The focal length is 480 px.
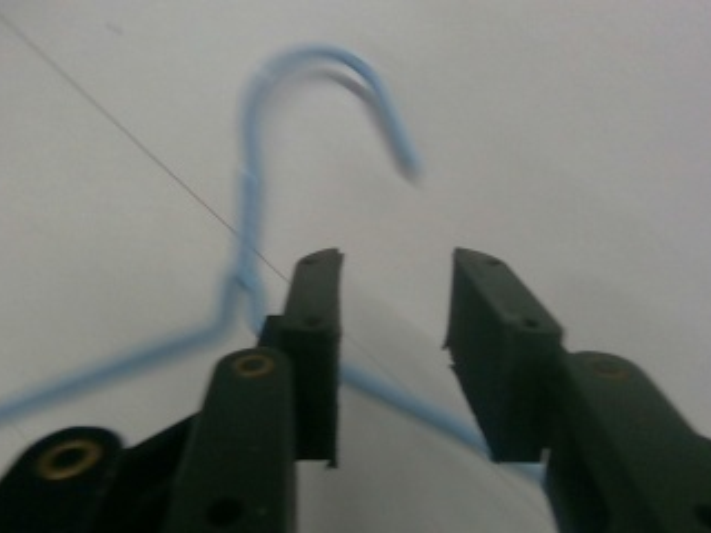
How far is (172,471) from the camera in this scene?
2.65 inches

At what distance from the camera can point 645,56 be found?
16.7 centimetres

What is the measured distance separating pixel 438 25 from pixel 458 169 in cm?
6.0

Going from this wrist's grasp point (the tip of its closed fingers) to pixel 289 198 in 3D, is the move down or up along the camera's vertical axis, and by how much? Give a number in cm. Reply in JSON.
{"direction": "up", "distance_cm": 3.2}

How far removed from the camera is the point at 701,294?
0.468 feet

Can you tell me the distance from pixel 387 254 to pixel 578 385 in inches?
3.68

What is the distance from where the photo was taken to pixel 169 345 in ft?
0.504

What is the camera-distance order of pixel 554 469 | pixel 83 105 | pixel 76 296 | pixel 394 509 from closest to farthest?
pixel 554 469
pixel 394 509
pixel 76 296
pixel 83 105

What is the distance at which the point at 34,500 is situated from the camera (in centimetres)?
5.3

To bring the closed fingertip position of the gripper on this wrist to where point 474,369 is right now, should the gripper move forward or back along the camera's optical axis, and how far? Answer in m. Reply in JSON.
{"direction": "back", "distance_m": 0.026}

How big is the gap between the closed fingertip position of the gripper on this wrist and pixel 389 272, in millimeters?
42

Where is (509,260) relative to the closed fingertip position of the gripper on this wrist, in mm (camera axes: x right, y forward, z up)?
(40, 39, 10)

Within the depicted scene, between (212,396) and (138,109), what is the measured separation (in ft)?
0.497

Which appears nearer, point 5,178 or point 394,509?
point 394,509

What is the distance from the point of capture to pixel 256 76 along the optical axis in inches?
7.08

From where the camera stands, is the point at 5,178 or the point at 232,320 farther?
the point at 5,178

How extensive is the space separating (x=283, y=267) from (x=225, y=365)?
0.283 ft

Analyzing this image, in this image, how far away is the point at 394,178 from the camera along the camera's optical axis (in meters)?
0.163

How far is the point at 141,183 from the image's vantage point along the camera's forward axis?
0.563 ft

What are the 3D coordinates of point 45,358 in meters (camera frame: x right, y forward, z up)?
(-0.102, 0.156, -0.030)

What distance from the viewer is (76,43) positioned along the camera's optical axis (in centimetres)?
19.2

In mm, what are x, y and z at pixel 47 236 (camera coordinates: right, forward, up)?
(-109, 169, 11)

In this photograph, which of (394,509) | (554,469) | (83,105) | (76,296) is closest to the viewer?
(554,469)

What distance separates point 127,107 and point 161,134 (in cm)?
1.9

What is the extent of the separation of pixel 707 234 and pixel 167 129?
18.4 cm

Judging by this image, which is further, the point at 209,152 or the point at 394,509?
the point at 209,152

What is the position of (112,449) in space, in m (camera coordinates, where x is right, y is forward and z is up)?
(-0.030, 0.060, -0.023)
